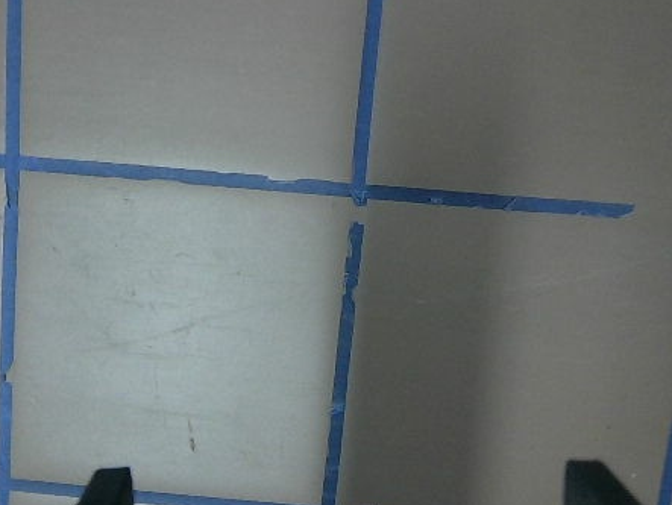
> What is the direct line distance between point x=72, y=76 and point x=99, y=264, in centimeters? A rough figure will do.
I get 13 centimeters.
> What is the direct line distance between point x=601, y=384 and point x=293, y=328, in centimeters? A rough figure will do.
I get 22 centimeters.
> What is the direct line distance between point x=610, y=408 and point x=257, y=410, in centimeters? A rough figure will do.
I get 25 centimeters.
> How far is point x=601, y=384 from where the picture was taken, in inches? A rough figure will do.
Roughly 20 inches.
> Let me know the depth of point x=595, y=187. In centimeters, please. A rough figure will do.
The camera is 49 centimeters from point x=595, y=187.
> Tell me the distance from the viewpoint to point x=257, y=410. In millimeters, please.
About 512 millimeters from the camera.
